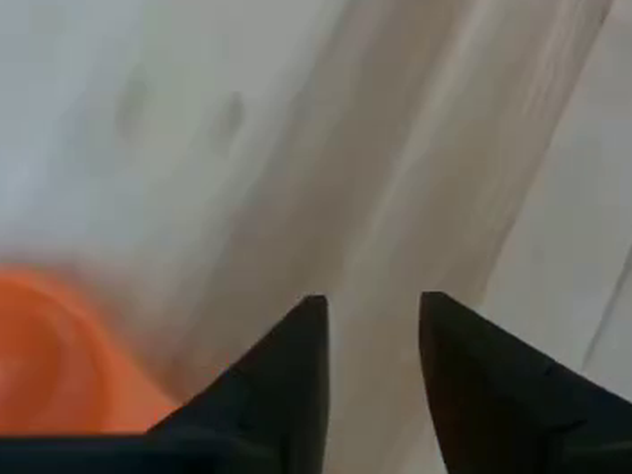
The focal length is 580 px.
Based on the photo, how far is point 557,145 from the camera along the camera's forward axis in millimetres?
191

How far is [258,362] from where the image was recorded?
0.076 meters

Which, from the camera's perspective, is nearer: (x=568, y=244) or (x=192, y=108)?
(x=192, y=108)

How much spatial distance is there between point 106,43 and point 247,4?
4.2cm

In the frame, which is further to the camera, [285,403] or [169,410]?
[169,410]

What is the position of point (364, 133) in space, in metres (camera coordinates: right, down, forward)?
(0.015, -0.032, 0.177)

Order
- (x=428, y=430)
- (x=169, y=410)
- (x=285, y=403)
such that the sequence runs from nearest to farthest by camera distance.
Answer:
(x=285, y=403)
(x=169, y=410)
(x=428, y=430)

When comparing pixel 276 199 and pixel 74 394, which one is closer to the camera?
pixel 74 394

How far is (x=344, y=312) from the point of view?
6.95 inches

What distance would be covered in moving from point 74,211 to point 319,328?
3.90 inches

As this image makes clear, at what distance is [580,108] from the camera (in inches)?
7.58

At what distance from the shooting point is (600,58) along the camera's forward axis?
19.4 centimetres

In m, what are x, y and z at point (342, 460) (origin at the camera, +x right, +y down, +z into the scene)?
(0.008, 0.068, 0.177)

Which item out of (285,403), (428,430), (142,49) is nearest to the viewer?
(285,403)

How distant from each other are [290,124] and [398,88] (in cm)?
3.6

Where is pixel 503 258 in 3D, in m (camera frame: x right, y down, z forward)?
(0.061, 0.007, 0.187)

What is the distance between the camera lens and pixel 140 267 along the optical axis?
164 mm

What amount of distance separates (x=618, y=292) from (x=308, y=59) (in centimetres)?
13.0

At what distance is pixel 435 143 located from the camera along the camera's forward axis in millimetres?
182

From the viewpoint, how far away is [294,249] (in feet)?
0.567

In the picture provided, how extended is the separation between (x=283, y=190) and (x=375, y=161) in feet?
0.098

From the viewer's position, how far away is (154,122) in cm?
16.4
